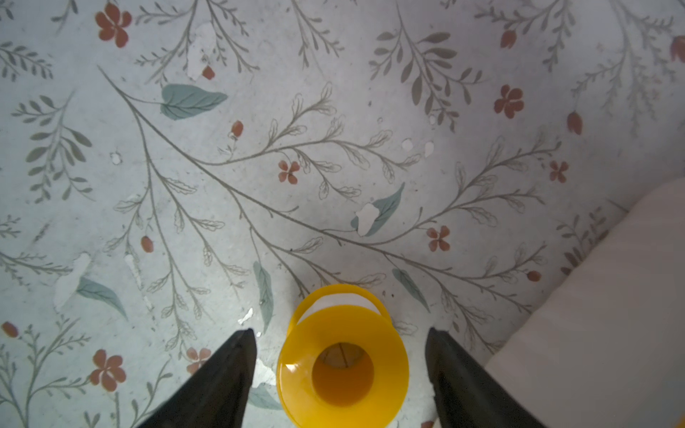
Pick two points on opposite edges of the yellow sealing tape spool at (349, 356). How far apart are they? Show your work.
True span ≈ 5.6 cm
Endpoints: (279, 356), (406, 356)
Span in pixels = 406 − 279 = 127 px
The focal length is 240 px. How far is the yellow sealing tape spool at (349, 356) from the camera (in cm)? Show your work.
Depth = focal length × true span / span in pixels = 240 × 5.6 / 127 = 10.6 cm
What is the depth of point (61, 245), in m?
0.121
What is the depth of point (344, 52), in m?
0.127
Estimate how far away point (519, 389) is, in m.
0.098
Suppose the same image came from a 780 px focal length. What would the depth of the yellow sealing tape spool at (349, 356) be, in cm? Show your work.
Depth = focal length × true span / span in pixels = 780 × 5.6 / 127 = 34.4 cm
